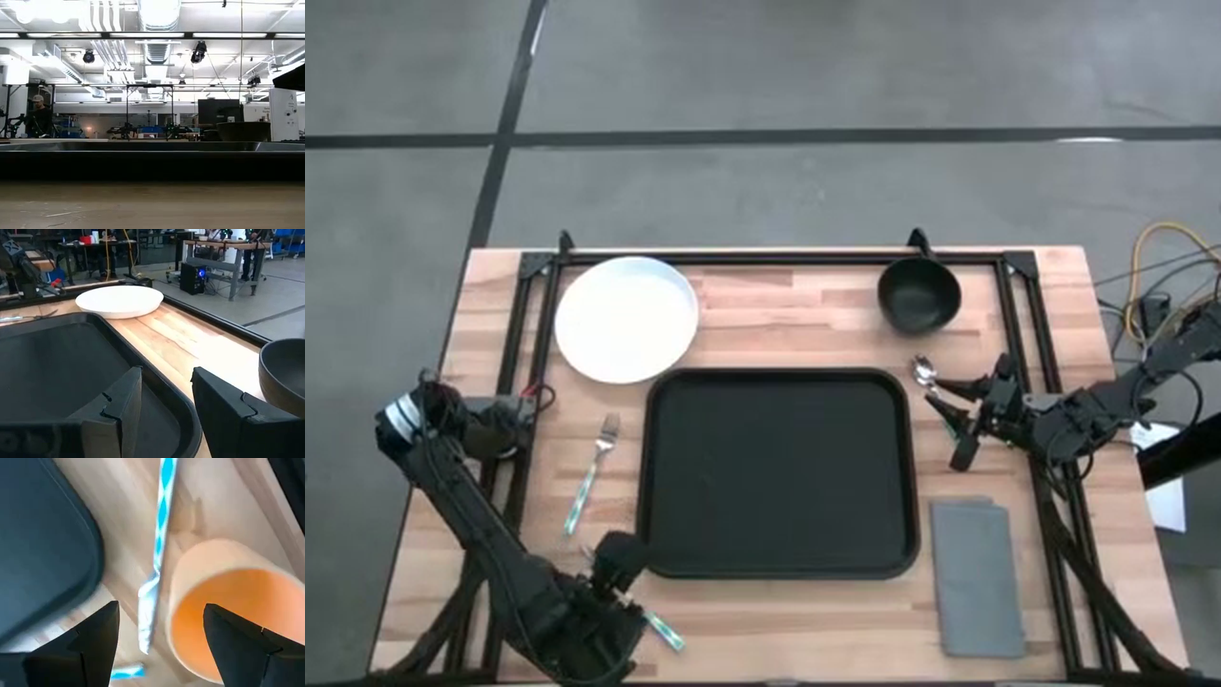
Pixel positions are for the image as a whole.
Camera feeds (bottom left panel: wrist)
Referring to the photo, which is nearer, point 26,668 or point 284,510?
point 26,668

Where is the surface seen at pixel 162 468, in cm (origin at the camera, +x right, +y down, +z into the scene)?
(0.8, -8.7, 17.3)

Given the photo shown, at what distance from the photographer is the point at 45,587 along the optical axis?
0.225m

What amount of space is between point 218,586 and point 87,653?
17.2 centimetres

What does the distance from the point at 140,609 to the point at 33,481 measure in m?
0.166

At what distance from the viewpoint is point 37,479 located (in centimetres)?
18.6

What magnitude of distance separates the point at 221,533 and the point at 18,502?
7.78 inches

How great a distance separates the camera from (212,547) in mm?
185

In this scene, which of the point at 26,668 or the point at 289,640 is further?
the point at 289,640

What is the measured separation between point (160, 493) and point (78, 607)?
15.2cm

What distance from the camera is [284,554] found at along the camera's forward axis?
0.194 metres

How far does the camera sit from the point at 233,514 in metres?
0.185

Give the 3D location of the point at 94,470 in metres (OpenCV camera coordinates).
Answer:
(-0.051, -0.091, 0.180)

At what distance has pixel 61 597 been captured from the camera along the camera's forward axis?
227 millimetres

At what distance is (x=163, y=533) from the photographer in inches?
7.62

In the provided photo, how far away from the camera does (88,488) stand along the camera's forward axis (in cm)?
18.5

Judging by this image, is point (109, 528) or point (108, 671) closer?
point (108, 671)
